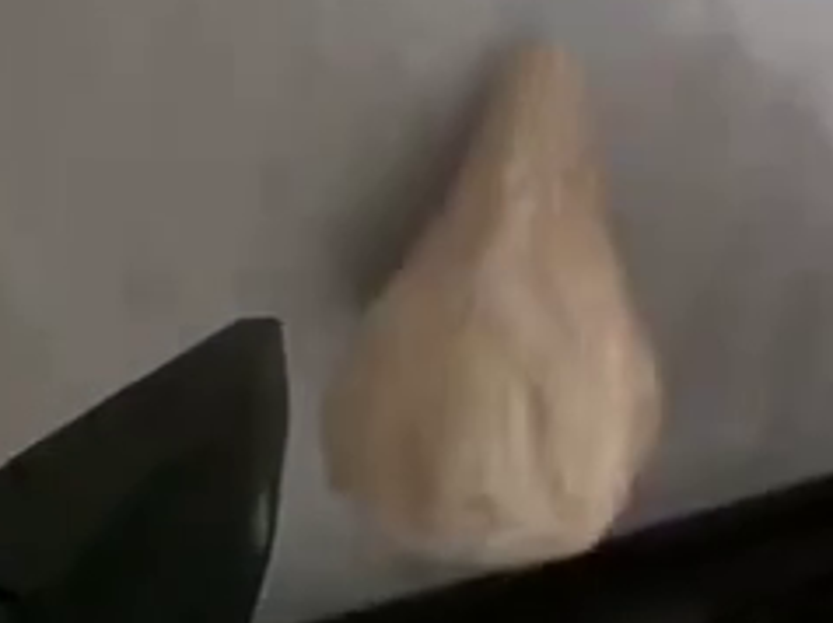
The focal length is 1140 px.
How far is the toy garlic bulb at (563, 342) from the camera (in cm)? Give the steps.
Physical span ~ 3.9 cm
Endpoints: (403, 262), (659, 391)
Apparent span = sqrt((659 - 403)**2 + (391 - 262)**2) = 287 px
Depth = focal length * physical span / apparent span = 1140 * 3.9 / 287 = 15.5 cm
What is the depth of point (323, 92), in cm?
16.1
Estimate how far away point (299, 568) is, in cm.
21.9
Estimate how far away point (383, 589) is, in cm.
22.2
